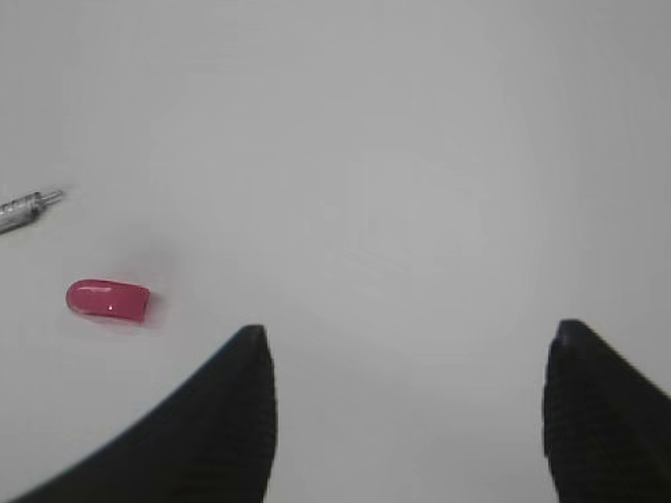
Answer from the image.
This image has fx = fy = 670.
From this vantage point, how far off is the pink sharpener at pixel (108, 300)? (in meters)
about 0.353 meters
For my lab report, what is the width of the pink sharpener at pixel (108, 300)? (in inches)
about 0.7 inches
